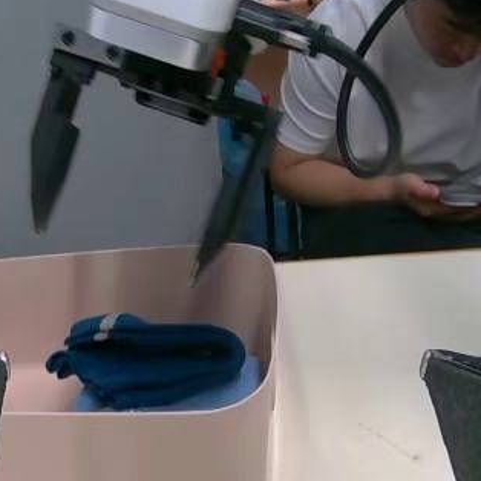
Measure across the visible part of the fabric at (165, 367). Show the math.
True span: about 11.0 cm
Opposite edges: (55, 353), (236, 376)
Apparent span = sqrt((236 - 55)^2 + (376 - 353)^2) = 182 px
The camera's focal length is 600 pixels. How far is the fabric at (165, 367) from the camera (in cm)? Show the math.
Depth = focal length * true span / apparent span = 600 * 11.0 / 182 = 36.3 cm
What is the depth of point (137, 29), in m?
0.190
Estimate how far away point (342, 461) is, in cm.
34.7
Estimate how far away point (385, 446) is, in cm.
35.0
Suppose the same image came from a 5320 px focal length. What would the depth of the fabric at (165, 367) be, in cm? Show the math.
Depth = focal length * true span / apparent span = 5320 * 11.0 / 182 = 321.5 cm
